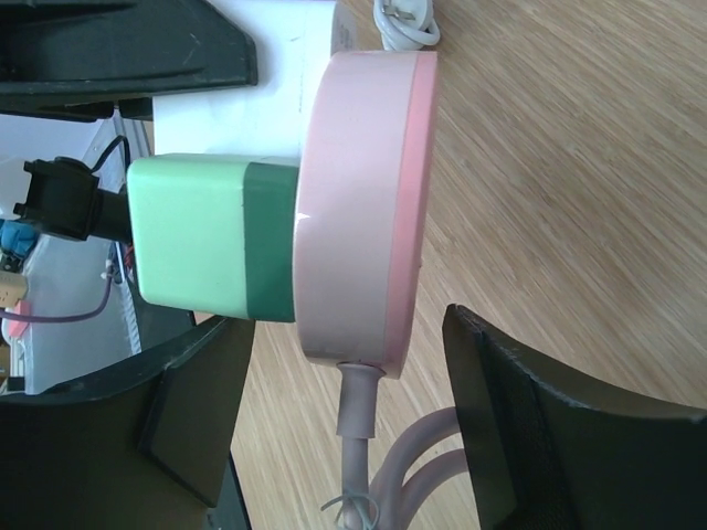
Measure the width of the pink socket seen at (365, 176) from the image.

2.9 cm

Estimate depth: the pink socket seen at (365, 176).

9.7 cm

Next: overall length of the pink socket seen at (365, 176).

7.9 cm

